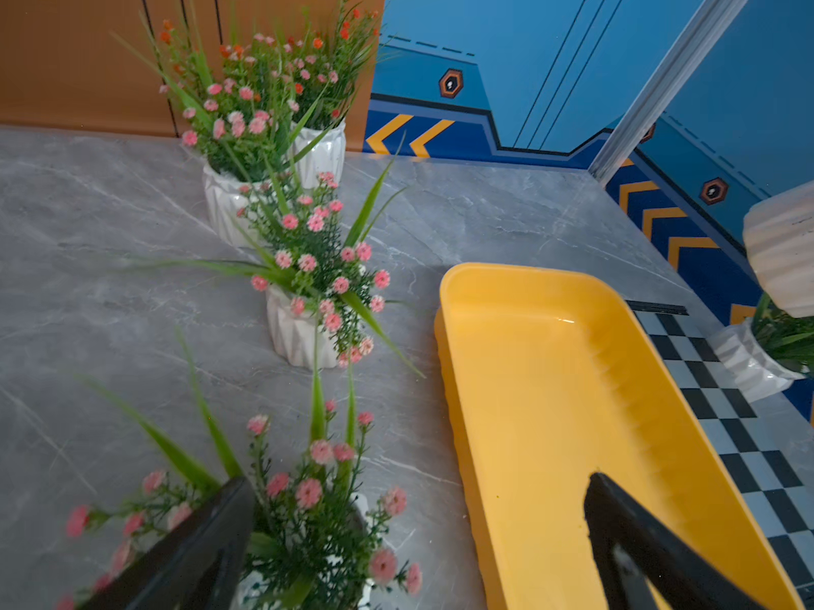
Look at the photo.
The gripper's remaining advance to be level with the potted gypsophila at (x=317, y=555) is 2.9 cm.
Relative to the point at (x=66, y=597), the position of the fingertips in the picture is higher.
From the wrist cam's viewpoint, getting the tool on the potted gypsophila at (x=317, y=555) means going down.
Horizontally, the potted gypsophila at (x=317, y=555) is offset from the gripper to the left.
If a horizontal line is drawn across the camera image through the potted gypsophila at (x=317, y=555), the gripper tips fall above it.
